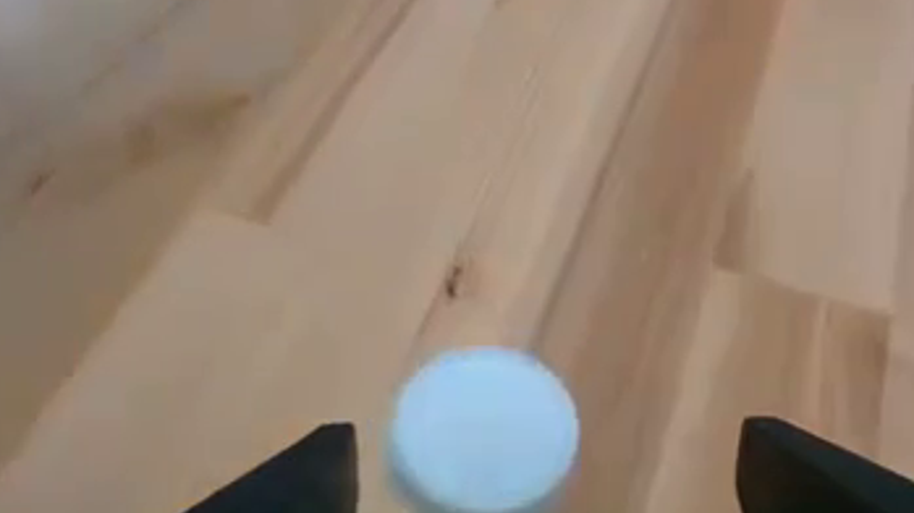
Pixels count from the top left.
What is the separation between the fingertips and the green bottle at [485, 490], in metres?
0.011 m
